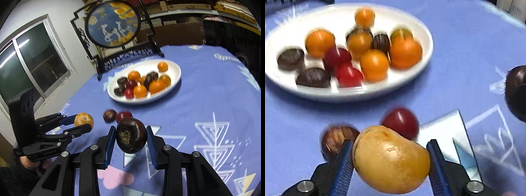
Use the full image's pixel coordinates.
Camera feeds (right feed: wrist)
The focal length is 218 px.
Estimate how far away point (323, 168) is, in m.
0.09
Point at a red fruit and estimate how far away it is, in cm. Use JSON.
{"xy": [400, 123], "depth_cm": 19.9}
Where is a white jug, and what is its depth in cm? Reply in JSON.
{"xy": [524, 4], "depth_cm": 119.5}
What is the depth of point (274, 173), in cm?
18.1
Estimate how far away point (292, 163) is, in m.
0.19
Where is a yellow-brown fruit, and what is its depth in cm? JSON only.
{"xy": [391, 160], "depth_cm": 9.9}
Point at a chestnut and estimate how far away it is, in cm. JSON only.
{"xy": [522, 94], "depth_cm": 13.4}
